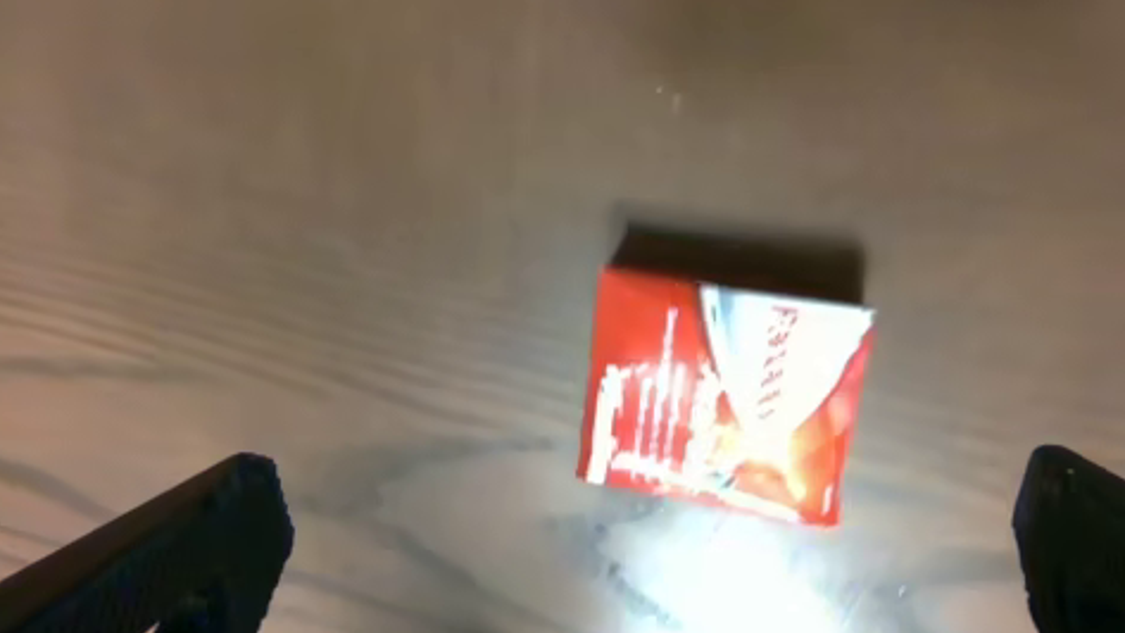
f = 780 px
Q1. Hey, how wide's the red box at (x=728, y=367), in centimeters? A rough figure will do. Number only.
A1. 8

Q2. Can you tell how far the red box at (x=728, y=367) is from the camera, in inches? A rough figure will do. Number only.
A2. 9

